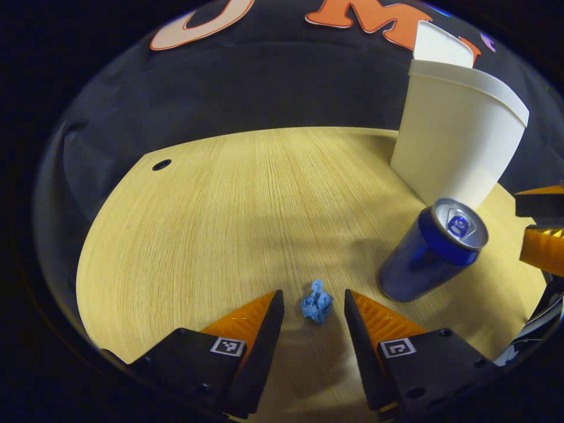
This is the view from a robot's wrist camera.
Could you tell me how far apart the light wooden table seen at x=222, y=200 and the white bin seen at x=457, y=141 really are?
I get 371 mm.

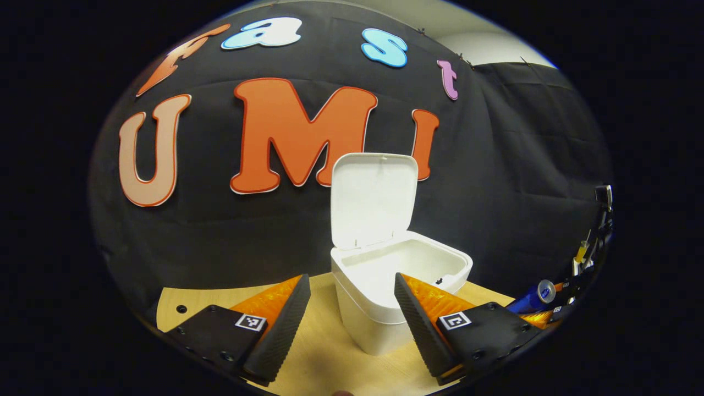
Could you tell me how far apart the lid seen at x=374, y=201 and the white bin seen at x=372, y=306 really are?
I get 225 mm.

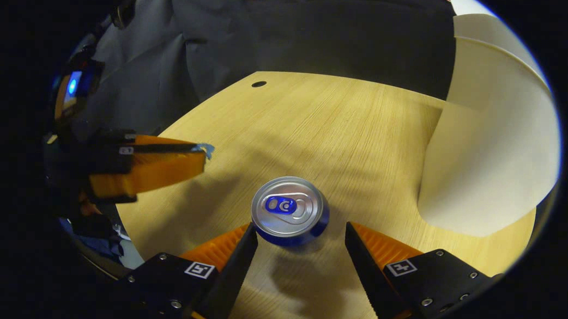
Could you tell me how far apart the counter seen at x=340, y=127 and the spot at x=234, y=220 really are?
I get 262 mm.

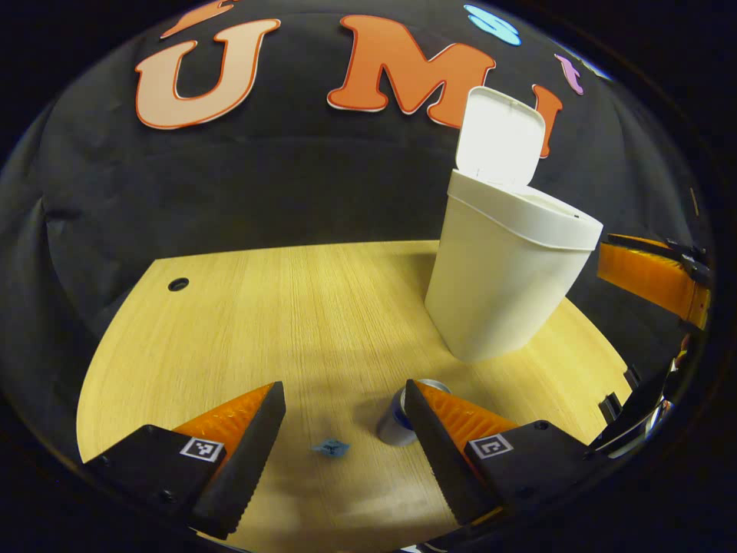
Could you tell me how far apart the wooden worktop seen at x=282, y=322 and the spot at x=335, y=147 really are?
I get 408 mm.

